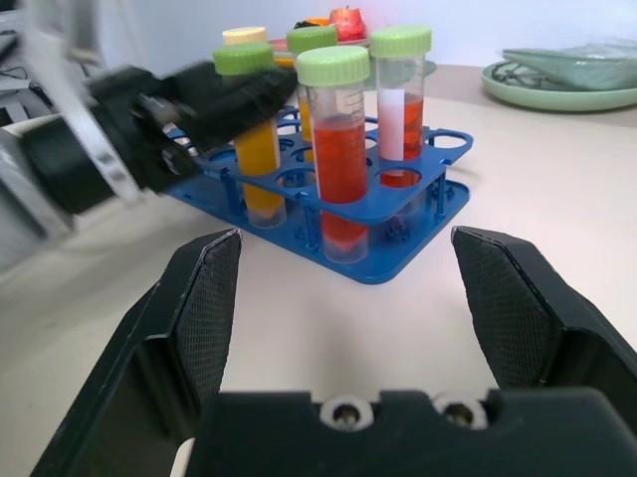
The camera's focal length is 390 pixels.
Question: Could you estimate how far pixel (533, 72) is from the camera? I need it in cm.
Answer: Pixel (533, 72) sits about 41.9 centimetres away.

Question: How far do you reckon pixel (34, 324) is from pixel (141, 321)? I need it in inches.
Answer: Straight line: 7.9 inches.

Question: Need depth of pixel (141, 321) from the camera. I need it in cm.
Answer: I'd estimate 6.3 centimetres.

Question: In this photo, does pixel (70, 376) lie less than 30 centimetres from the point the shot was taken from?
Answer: yes

